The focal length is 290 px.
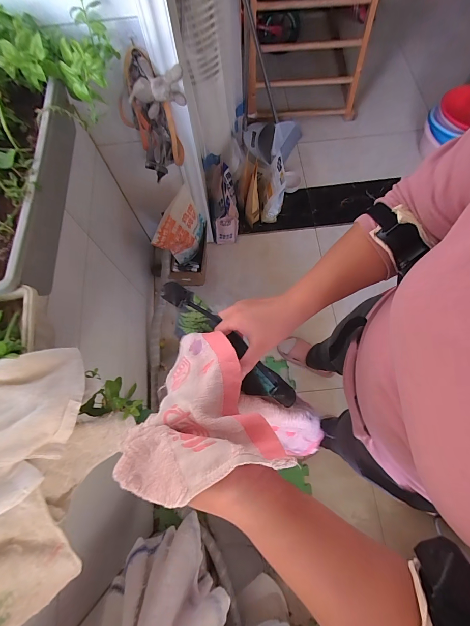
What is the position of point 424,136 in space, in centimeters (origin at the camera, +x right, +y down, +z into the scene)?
(97.0, -90.2, 149.7)

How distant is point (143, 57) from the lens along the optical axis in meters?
0.694

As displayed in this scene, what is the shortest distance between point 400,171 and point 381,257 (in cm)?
159.8

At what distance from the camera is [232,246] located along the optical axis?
1462mm

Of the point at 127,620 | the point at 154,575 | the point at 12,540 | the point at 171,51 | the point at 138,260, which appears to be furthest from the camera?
the point at 138,260

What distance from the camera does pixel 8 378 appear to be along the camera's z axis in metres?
0.388

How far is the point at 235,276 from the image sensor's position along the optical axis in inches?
58.21

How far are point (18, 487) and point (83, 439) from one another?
9.2 centimetres

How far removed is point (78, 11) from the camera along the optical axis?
586mm

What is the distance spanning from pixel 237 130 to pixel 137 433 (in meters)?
1.585

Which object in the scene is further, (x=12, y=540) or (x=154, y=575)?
(x=154, y=575)

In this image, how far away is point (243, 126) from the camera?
1.553 m

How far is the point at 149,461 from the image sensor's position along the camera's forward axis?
27.0 cm

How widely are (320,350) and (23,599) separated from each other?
1.005 metres

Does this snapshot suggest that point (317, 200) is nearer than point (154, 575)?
No

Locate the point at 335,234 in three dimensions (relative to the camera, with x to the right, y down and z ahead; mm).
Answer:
(503, -392, 1462)

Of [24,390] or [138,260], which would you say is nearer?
[24,390]

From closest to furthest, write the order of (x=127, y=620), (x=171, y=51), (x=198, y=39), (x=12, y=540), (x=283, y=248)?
1. (x=12, y=540)
2. (x=127, y=620)
3. (x=171, y=51)
4. (x=198, y=39)
5. (x=283, y=248)

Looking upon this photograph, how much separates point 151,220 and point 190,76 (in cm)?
54.4

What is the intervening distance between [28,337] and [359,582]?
0.492 m

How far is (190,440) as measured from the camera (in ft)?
0.821

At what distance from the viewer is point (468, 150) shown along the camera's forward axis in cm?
25.3

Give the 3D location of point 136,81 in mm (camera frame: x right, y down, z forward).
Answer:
(-244, -573, 724)
